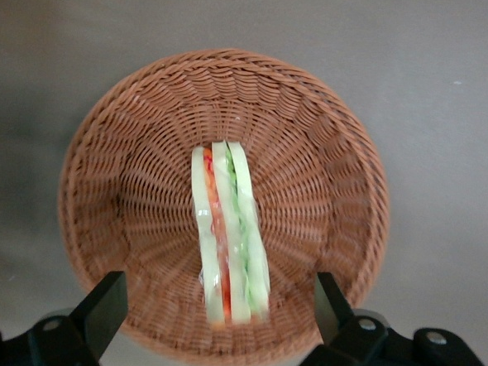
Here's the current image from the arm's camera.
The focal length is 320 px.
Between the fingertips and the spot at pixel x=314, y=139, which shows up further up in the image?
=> the spot at pixel x=314, y=139
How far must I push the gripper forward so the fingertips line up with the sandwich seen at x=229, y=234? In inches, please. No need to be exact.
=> 3 inches
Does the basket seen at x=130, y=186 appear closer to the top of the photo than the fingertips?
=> yes
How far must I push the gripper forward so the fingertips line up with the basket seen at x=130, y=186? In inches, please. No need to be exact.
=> 7 inches
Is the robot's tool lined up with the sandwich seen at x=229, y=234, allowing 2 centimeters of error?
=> yes
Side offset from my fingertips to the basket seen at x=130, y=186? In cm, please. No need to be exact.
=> 11 centimeters left
